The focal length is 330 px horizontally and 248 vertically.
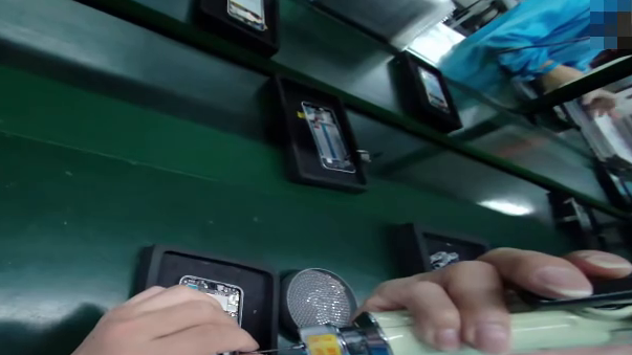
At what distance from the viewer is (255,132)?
1.779 feet

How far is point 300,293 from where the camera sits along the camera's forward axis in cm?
39.4

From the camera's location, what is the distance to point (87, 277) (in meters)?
0.23

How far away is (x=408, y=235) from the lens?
699 mm

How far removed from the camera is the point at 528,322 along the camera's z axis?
0.576 feet

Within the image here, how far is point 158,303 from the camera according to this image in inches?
6.15

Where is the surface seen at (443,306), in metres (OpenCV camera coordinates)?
(0.055, 0.074, 0.169)

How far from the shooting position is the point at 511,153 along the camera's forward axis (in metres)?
1.63

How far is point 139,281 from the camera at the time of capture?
0.27 meters

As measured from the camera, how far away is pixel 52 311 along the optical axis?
0.626ft

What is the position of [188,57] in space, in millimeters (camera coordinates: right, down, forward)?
(-183, -233, 551)

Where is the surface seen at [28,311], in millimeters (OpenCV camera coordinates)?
(-205, 125, 178)

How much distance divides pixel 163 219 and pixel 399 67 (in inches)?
35.32
